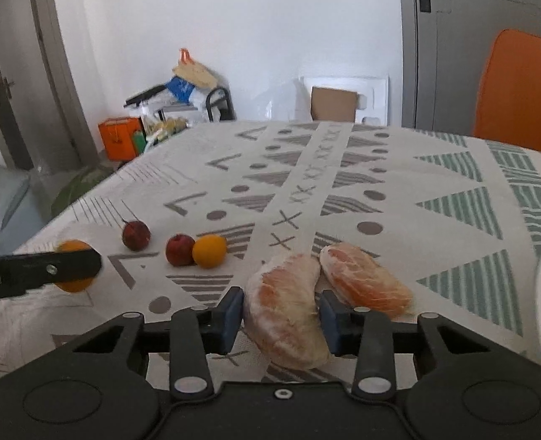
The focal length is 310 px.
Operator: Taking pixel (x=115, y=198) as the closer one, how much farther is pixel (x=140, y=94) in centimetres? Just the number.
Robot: 149
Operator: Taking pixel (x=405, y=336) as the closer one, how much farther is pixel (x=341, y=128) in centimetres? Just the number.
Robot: 31
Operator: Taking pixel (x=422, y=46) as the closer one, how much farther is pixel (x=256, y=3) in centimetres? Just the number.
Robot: 19
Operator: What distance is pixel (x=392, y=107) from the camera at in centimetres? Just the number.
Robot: 142
